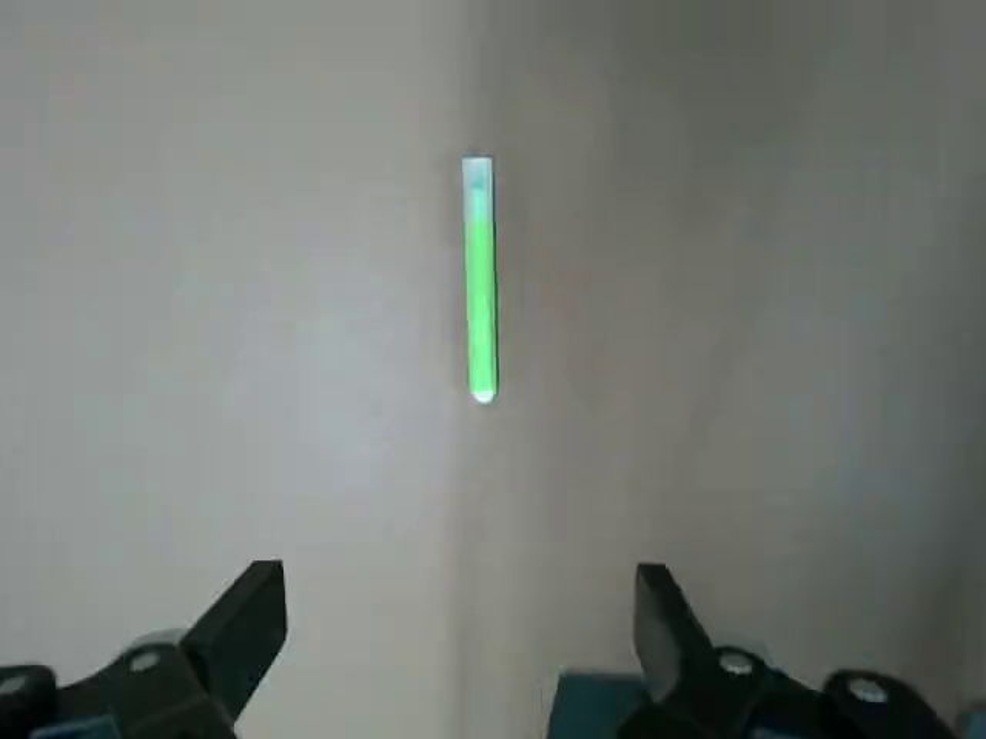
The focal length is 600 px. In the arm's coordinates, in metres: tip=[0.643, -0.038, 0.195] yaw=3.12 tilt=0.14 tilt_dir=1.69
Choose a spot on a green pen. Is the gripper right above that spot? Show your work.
Green pen: at (478, 168)
Where the gripper would land: (479, 375)
Gap right in the image ~ 0.001 m
Gap up in the image ~ 0.114 m
Image right, in the arm's axes = (cos(yaw), sin(yaw)) = (cos(3.12), sin(3.12)) = (-1.000, 0.022)
Image up, in the arm's axes = (-sin(yaw), cos(yaw)) = (-0.022, -1.000)
Move = gap right * image right + gap up * image up = 0.001 * (-1.000, 0.022) + 0.114 * (-0.022, -1.000) = (-0.004, -0.114) m
New position = tip + move = (0.643, -0.038) + (-0.004, -0.114) = (0.639, -0.152) m
Distance to move = sqrt((-0.004)**2 + (-0.114)**2) = 0.114 m
Lined up (within 0.02 m)? 0.114 >= 0.02, so no
